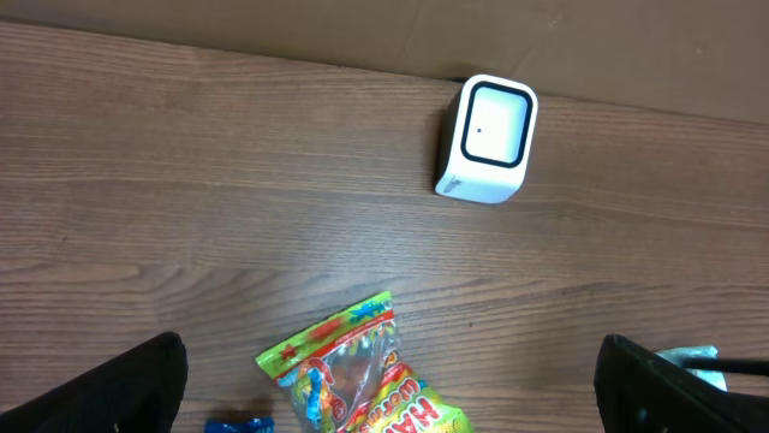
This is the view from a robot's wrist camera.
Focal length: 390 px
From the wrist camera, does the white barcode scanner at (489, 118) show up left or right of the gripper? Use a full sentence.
The white barcode scanner at (489, 118) is positioned to the gripper's right.
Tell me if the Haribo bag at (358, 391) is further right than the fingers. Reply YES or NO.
NO
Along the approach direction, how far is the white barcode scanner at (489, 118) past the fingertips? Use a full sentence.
Along where the gripper points, the separation between its tips and the white barcode scanner at (489, 118) is 34.8 cm.
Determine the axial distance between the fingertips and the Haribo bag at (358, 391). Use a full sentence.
The fingertips would come level with the Haribo bag at (358, 391) after a forward move of 18.1 cm.
